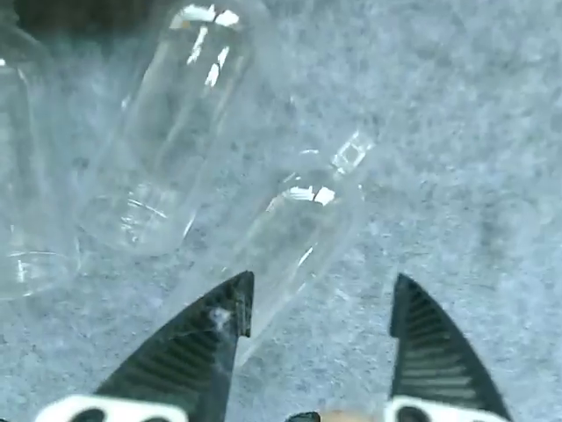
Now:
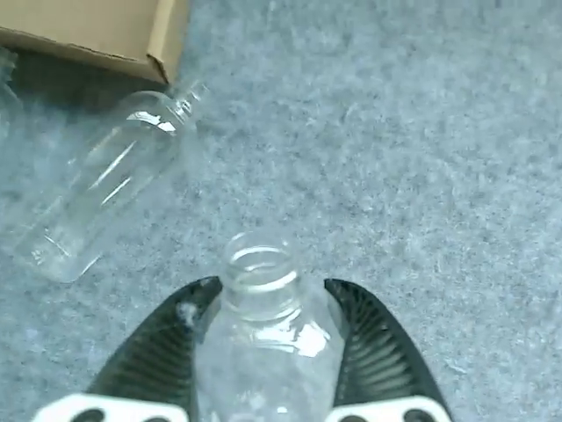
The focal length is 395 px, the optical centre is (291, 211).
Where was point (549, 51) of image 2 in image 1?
out of view
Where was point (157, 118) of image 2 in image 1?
[208, 10]
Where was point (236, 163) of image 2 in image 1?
[329, 43]
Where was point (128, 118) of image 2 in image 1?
[172, 23]
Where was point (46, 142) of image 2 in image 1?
[89, 87]
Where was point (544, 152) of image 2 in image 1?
out of view
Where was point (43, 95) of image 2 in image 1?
[64, 27]
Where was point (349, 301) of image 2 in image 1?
on the gripper
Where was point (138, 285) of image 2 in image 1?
[249, 231]
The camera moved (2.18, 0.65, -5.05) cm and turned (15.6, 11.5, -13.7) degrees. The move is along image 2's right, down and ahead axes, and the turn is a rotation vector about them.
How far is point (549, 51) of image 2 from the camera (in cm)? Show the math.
Match in image 1: out of view, so can't triangulate
Depth by eye ≈ 22.8 cm
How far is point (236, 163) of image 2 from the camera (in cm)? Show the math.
Match in image 1: (329, 43)
Lens distortion: small
Corrected for the turn = (329, 43) rotated by (-15.6, -11.5, 13.7) degrees = (273, 163)
Parallax in x = 273 - 236 = 37 px
Pixels from centre = 273 - 291 = -18 px
Depth = (focal length · move right - pixels from centre · move ahead) / parallax = (395 · 2.18 - (-18) · (-5.05)) / 37 = (861.1 - 90.9) / 37 = 770.2 / 37 = 20.8 cm
